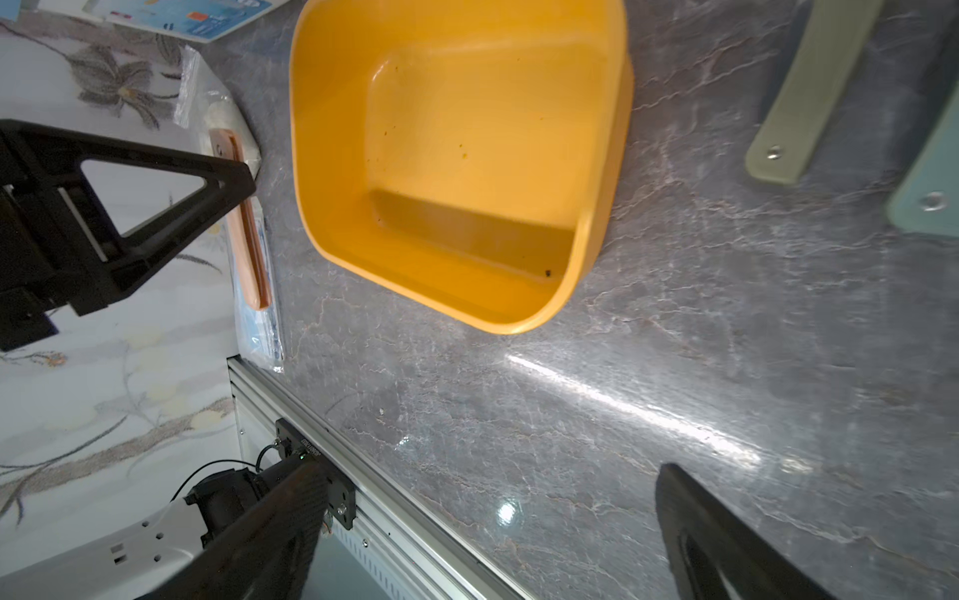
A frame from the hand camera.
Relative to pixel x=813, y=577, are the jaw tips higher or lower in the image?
In the image, the jaw tips appear higher than pixel x=813, y=577.

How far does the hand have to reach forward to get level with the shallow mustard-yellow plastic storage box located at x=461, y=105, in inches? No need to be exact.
Approximately 8 in.

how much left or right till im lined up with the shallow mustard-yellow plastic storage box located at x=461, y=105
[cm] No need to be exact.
Roughly 2 cm left for the shallow mustard-yellow plastic storage box located at x=461, y=105.

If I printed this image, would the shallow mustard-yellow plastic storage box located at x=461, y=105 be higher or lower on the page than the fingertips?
The shallow mustard-yellow plastic storage box located at x=461, y=105 is higher in the image.

